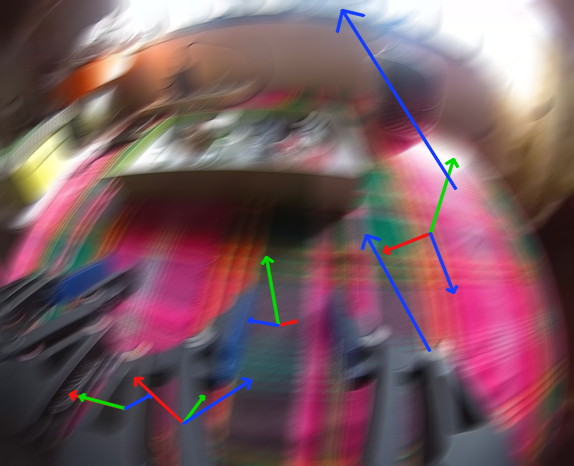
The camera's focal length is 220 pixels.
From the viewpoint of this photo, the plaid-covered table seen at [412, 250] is 0.15 meters away.
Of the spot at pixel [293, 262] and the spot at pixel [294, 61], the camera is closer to the spot at pixel [293, 262].
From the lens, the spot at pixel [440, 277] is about 0.13 meters away.
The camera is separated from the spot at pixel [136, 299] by 0.12 meters.
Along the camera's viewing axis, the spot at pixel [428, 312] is 0.12 meters out.
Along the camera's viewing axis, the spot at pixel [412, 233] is 0.16 meters out.
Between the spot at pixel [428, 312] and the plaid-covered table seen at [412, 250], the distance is 0.05 meters.
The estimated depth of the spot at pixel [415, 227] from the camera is 0.16 meters.
